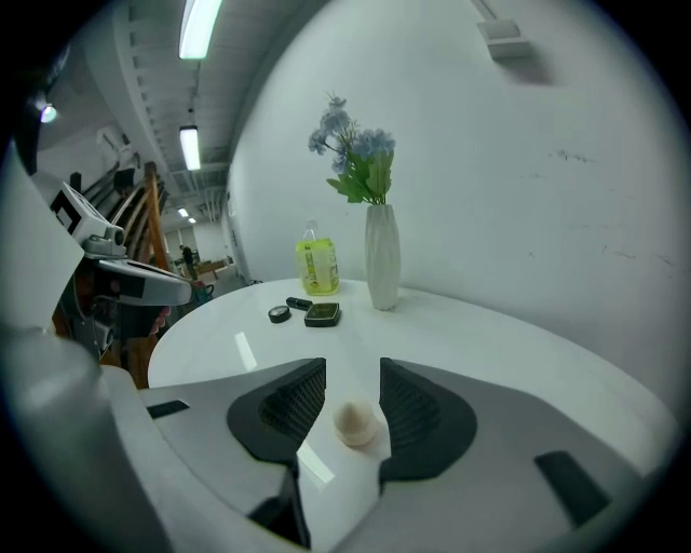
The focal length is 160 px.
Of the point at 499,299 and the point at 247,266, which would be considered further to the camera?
the point at 247,266

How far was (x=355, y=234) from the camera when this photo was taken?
53.9 centimetres

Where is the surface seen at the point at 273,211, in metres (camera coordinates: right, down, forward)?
(-0.532, -0.484, 1.010)

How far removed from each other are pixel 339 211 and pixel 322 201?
0.375ft

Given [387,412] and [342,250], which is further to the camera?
[342,250]

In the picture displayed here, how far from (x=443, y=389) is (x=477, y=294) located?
35.5 centimetres

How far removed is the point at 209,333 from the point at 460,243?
0.610m

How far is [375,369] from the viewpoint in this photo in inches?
8.24

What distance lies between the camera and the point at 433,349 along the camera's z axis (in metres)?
0.228

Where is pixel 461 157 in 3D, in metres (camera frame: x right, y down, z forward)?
(0.226, -0.256, 0.250)

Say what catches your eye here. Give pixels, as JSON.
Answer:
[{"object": "beige sponge", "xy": [356, 425]}]

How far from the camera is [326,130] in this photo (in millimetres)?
173

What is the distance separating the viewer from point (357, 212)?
50.3cm

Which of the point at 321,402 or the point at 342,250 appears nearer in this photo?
the point at 321,402

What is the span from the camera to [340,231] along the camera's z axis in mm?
588

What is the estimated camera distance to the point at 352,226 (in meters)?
0.538

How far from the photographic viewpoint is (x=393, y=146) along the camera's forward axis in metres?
0.228

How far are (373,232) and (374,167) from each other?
111 millimetres
